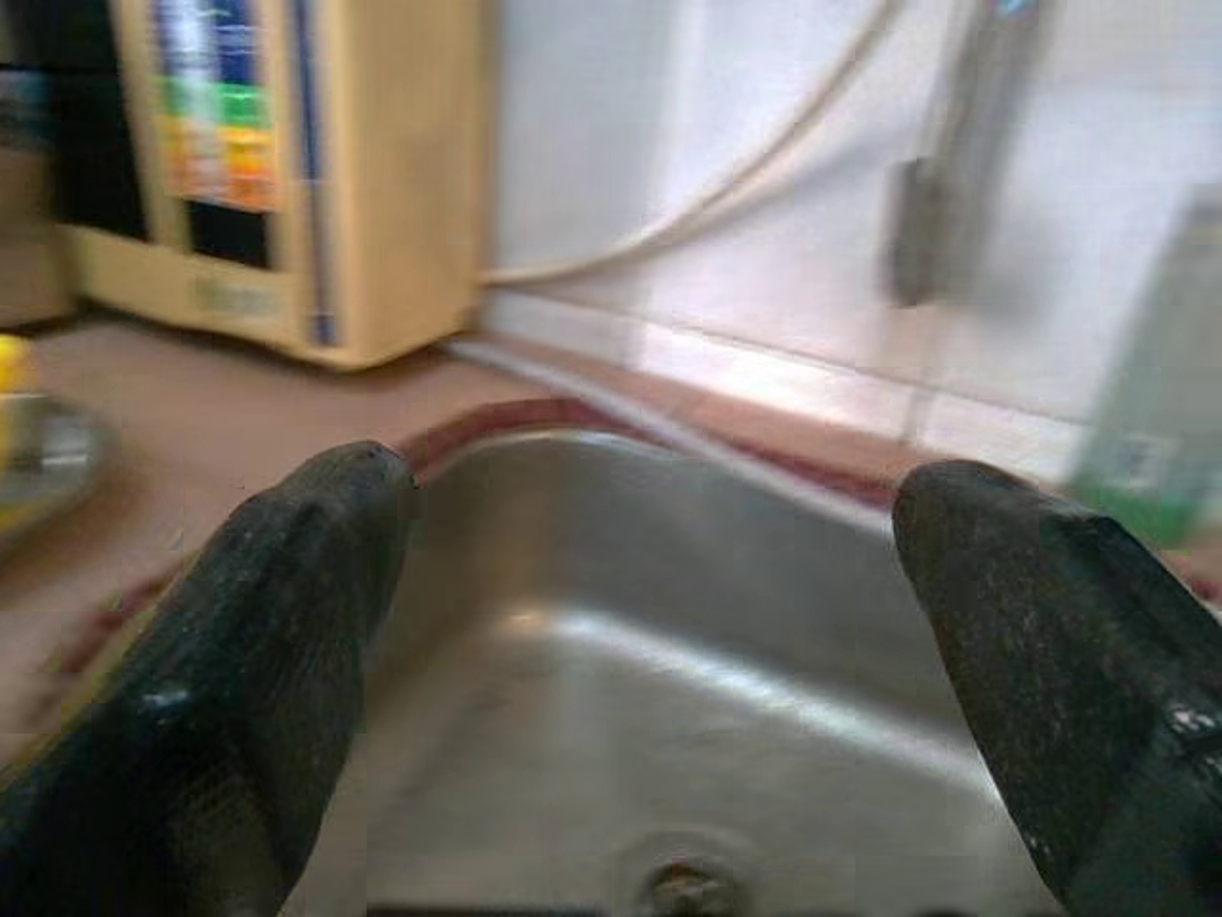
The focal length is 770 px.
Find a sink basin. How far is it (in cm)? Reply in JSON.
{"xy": [646, 667], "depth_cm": 48.1}
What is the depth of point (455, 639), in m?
0.463
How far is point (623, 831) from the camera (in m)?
0.399
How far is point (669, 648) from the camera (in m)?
0.483
